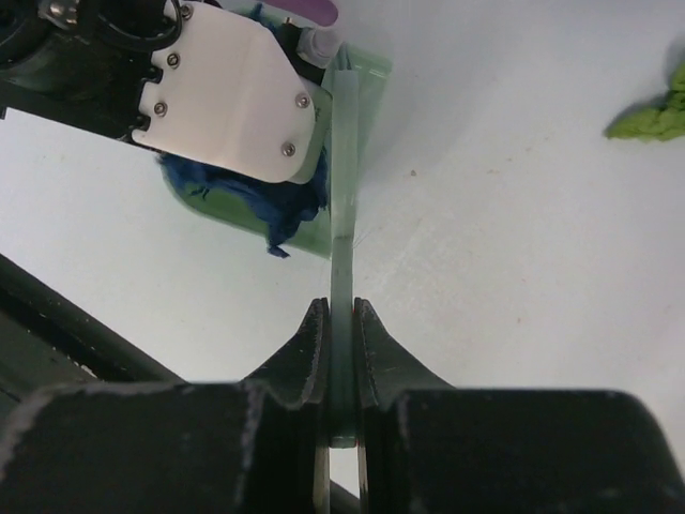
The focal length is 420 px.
For point 384,161 and point 210,58, whose distance to the camera is larger?
Answer: point 384,161
need distance point 643,84 to point 210,58
[cm]
Answer: 29.5 cm
What distance is point 99,17 from the camera at (cm)?
Answer: 14.4 cm
Could you work out the distance between point 210,64 and point 385,76 (cm)?
Answer: 16.4 cm
Distance between point 99,17 and point 384,161 please
[cm]
Answer: 20.0 cm
Relative to point 210,64, how far back does point 460,212 sit (cm)?
Answer: 15.0 cm
